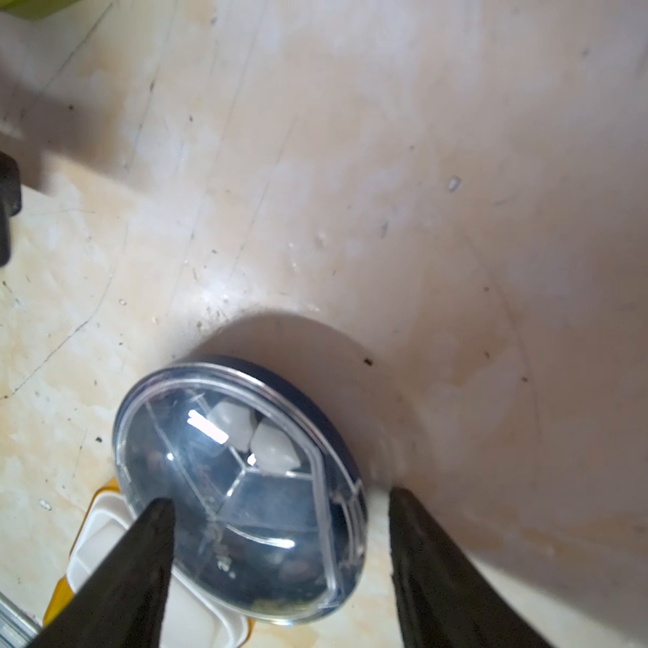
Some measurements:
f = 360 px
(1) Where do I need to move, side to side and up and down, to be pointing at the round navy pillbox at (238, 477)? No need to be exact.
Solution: left 1 centimetre, up 1 centimetre
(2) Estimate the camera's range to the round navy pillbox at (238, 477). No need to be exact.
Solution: 10 centimetres
